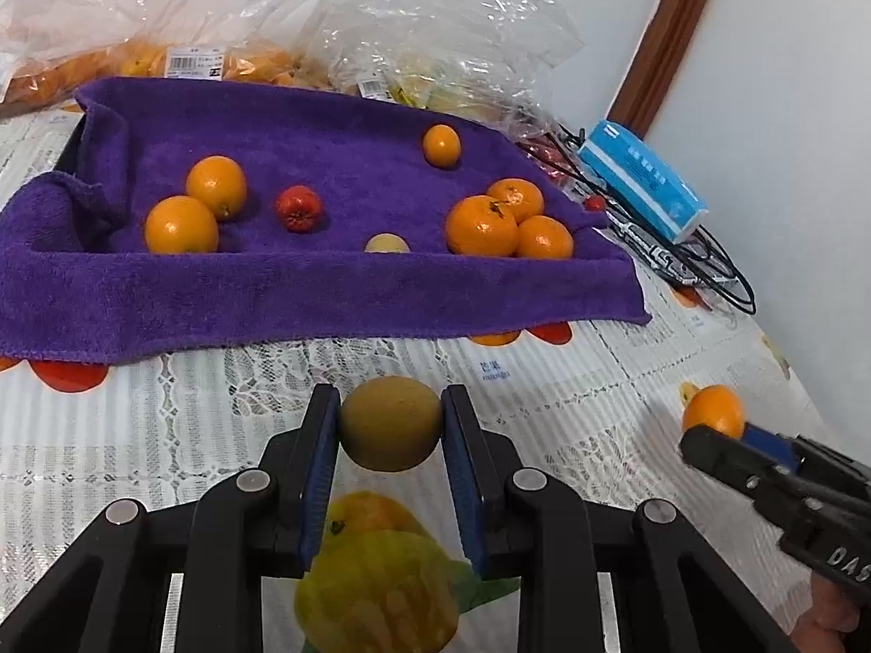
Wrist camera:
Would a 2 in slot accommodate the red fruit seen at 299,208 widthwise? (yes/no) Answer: yes
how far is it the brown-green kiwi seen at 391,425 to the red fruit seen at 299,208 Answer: 5.7 in
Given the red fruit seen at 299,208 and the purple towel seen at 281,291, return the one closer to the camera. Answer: the purple towel
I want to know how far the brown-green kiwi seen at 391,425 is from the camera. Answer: 4.1 in
